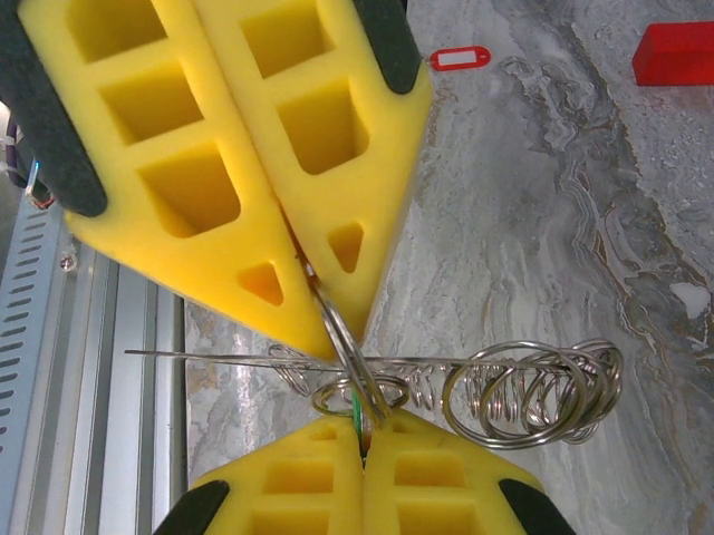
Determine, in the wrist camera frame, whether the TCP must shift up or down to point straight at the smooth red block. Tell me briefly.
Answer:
Looks like up.
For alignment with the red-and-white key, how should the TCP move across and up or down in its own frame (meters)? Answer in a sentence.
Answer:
The offset is 0.092 metres to the right and 0.078 metres up.
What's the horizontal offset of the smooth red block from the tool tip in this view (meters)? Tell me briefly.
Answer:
Looks like 0.213 metres to the right.
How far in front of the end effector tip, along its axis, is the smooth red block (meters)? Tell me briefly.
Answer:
About 0.254 metres along the axis.
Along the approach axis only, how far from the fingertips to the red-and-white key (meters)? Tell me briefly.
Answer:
Around 0.326 metres to go.
